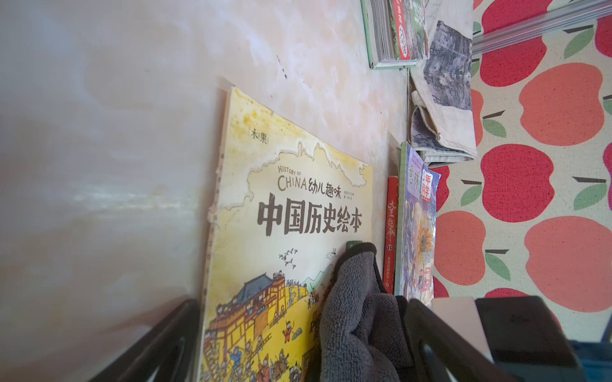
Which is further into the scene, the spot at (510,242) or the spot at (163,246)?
The spot at (510,242).
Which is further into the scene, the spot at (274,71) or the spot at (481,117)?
The spot at (481,117).
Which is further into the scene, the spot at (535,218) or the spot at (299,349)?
The spot at (535,218).
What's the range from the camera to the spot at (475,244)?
23 inches.
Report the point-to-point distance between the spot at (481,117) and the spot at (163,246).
31 inches.
